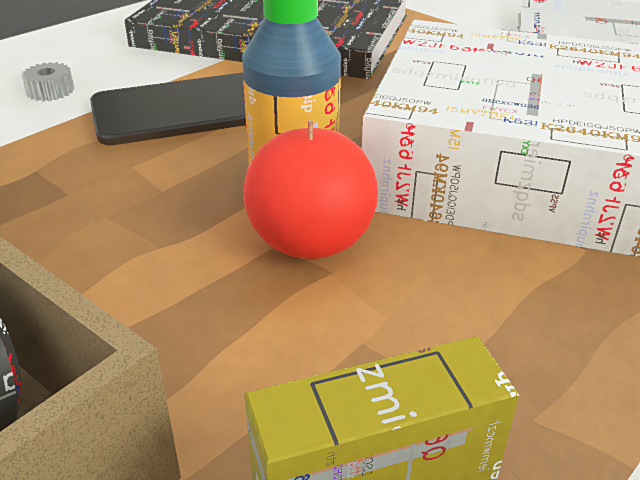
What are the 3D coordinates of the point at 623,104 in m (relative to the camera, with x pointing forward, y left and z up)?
(0.413, -0.174, 0.078)

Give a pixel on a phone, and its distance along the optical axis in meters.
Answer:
(168, 109), 0.525 meters

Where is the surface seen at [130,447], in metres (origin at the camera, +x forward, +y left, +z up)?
(0.256, 0.067, -0.074)

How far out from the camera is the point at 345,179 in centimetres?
36.2

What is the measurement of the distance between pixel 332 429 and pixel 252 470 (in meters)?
0.047

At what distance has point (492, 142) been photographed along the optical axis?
388mm

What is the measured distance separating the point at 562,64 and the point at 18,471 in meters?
0.387

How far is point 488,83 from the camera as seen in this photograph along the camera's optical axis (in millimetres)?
433

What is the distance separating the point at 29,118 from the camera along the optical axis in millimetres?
530

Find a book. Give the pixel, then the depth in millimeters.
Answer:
(241, 18), 625 millimeters

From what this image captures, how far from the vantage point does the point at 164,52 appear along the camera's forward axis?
24.68 inches

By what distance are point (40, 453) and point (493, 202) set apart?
0.278 metres

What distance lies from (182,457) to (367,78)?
0.376 metres

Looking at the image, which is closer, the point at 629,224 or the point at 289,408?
the point at 289,408

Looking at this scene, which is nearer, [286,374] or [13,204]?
[286,374]

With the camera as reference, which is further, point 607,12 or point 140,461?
point 607,12

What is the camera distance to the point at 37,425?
219 mm

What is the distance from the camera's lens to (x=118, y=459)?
25.3 cm

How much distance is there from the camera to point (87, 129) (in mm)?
517
